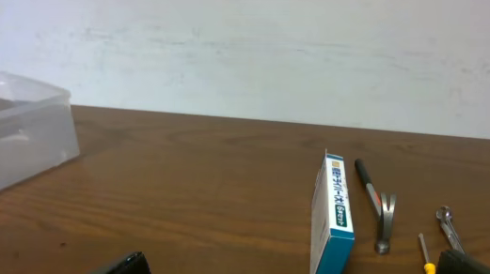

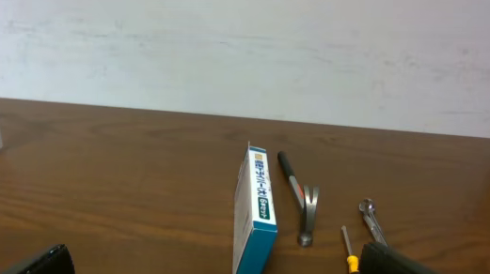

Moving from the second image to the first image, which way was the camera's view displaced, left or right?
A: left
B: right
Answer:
A
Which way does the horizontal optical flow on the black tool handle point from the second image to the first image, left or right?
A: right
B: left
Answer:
A
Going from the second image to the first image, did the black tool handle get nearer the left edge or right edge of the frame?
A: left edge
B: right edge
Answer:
B
